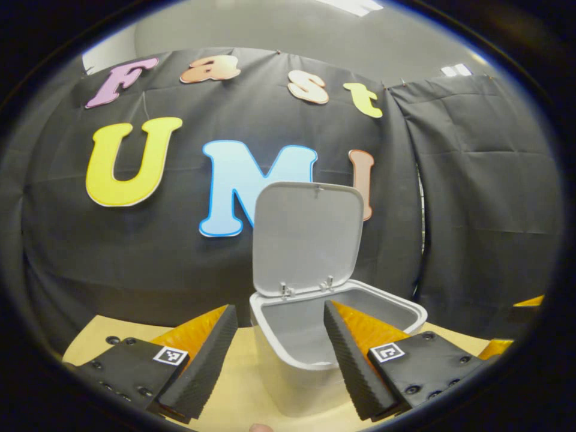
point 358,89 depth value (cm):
78.2
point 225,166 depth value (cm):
53.7
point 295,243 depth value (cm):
31.7
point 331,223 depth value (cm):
34.0
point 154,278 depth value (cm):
45.7
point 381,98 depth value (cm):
88.5
